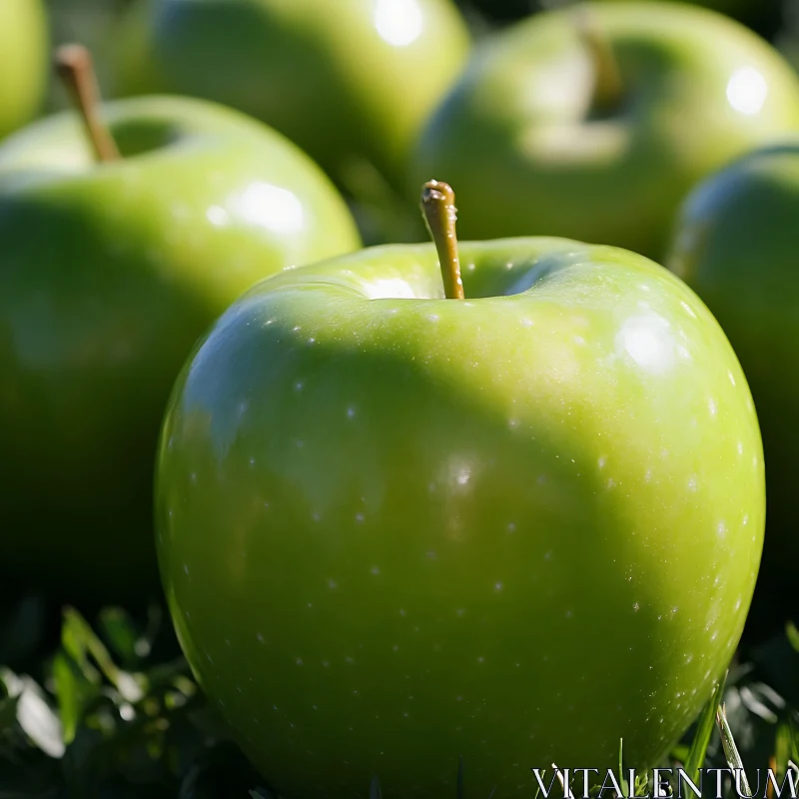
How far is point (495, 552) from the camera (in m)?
0.52
